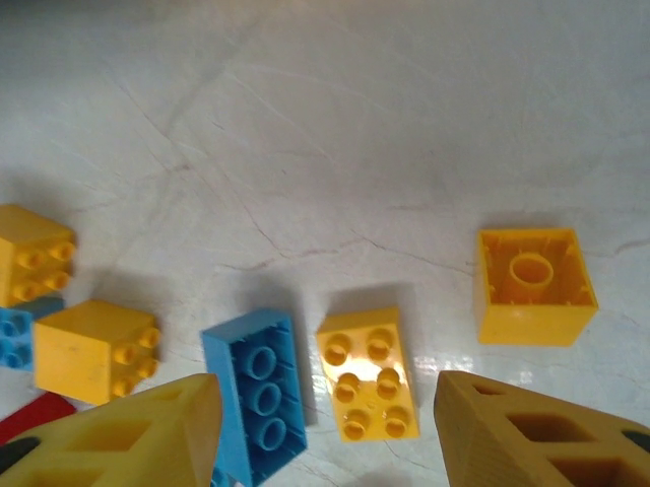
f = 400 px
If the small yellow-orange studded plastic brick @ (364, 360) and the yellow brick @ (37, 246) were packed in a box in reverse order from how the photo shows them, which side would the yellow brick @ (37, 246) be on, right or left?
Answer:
Right.
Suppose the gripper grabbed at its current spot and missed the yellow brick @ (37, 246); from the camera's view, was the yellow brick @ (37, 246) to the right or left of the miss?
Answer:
Left.
